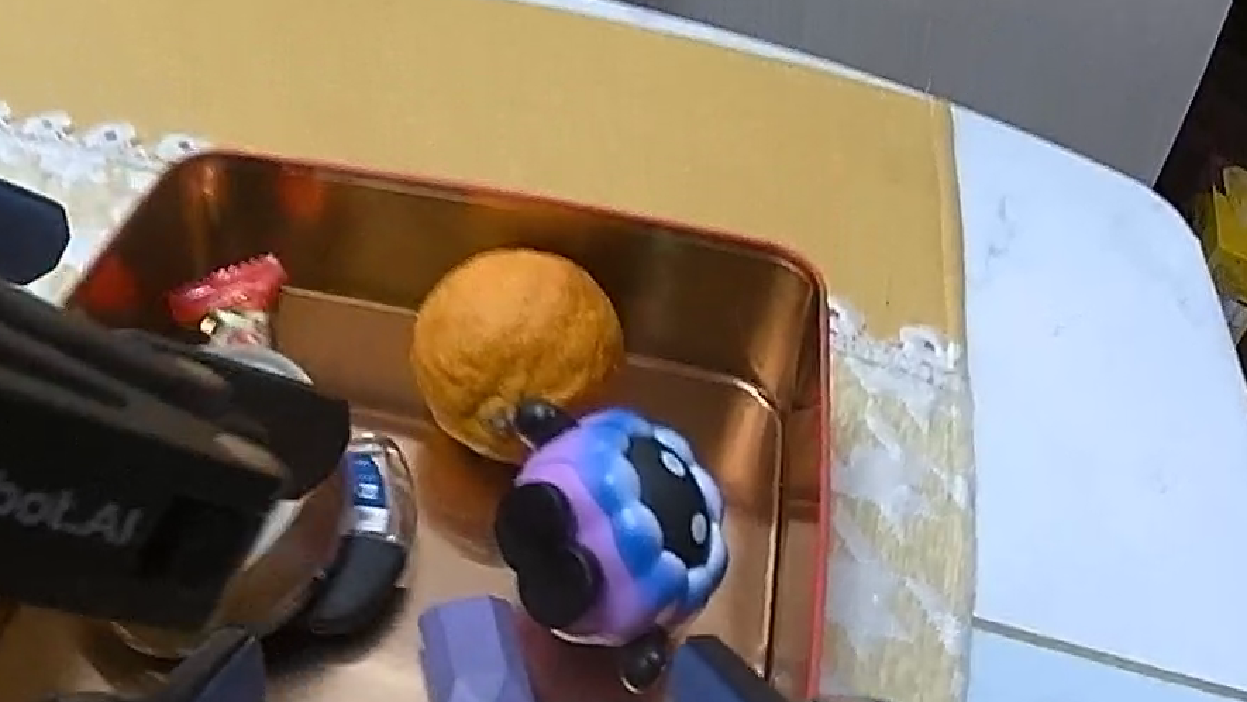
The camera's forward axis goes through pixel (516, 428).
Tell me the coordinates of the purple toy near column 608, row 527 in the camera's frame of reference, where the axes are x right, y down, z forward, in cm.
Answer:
(2.7, 2.3, 20.9)
